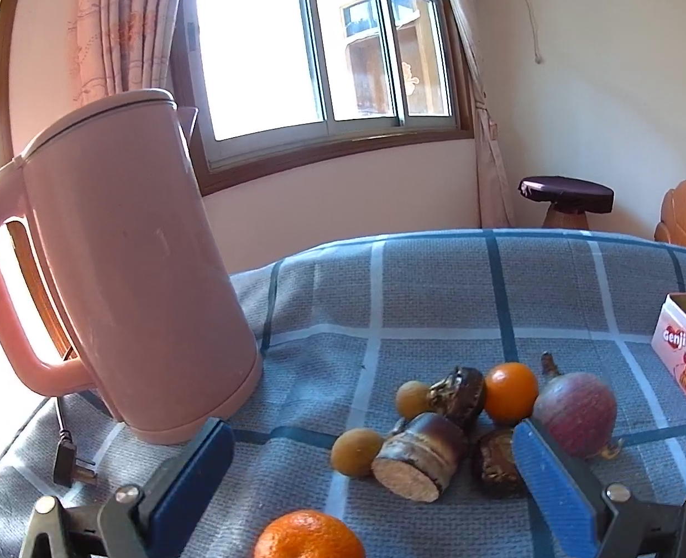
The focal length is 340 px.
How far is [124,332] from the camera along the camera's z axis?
17.6 cm

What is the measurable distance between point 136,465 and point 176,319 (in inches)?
4.45

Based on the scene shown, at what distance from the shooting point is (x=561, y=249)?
26.0 cm

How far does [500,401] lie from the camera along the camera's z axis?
6.41 inches

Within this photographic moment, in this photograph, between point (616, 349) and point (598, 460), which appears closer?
point (598, 460)

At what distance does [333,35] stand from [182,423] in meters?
1.59

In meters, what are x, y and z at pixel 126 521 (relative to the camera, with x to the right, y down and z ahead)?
(-0.051, 0.051, 0.050)

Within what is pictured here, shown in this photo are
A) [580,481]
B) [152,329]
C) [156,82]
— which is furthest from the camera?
[156,82]

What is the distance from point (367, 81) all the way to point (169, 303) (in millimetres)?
1606

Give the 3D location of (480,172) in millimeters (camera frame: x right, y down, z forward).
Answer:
(918, -753, 2108)

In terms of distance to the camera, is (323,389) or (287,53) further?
(287,53)

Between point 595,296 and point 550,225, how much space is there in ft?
6.00

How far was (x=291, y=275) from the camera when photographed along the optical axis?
320 mm

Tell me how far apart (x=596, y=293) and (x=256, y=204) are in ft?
3.27

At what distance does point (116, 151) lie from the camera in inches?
5.93

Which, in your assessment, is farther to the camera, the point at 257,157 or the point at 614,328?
the point at 257,157

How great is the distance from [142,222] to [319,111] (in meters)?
1.26

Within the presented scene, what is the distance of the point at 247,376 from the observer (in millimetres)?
240

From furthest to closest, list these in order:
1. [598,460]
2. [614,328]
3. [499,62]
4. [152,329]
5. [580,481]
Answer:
[499,62]
[614,328]
[152,329]
[598,460]
[580,481]

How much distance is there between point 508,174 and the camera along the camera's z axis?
2.23 m

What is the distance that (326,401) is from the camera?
0.682 ft

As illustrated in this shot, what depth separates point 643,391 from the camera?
0.510ft

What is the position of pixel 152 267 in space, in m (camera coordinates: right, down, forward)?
(-0.115, -0.010, 0.181)
